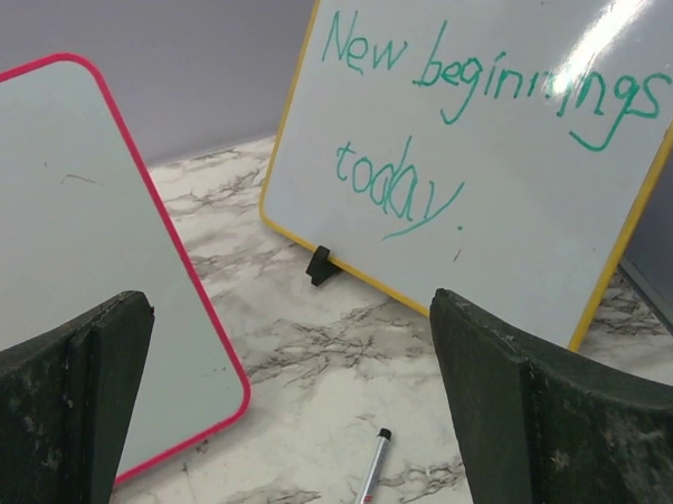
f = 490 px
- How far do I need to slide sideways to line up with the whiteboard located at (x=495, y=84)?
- 15.0 centimeters right
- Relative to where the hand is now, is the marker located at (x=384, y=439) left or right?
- right
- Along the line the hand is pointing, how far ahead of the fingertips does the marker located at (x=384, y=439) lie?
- 3.5 centimeters
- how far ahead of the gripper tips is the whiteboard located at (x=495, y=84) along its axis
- 24.5 centimeters
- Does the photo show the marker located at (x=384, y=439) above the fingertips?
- no
